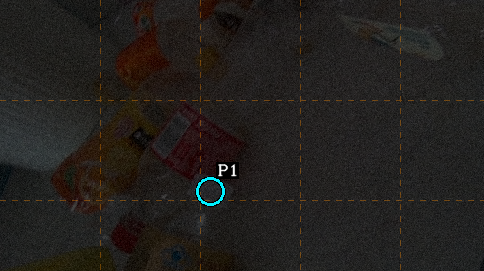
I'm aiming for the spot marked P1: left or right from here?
The spot marked P1? left.
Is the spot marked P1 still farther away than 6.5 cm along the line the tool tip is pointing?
Yes.
